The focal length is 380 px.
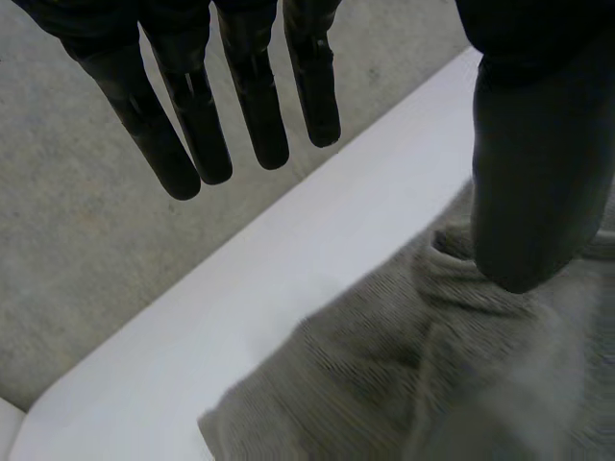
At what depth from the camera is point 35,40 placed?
0.47m

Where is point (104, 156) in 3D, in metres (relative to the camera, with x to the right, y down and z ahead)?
(-0.289, -0.110, 0.531)

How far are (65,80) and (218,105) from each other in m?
0.20

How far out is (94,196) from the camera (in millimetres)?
538

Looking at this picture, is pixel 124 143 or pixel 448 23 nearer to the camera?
pixel 124 143

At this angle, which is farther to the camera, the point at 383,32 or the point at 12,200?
the point at 383,32

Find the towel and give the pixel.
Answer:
(432,384)

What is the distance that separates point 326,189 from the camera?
0.56m

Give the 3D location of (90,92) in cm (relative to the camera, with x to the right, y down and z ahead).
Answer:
(-29.6, -19.2, 50.8)

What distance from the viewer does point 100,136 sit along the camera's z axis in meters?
0.52

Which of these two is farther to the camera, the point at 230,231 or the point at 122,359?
the point at 230,231

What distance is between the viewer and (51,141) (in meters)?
0.50

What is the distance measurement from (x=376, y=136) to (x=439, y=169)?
215 millimetres

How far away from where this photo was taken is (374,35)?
0.65 m

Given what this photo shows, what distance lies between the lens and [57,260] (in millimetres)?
537

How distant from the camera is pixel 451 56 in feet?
2.38

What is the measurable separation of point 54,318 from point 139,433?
306mm

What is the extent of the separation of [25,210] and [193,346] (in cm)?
31.3
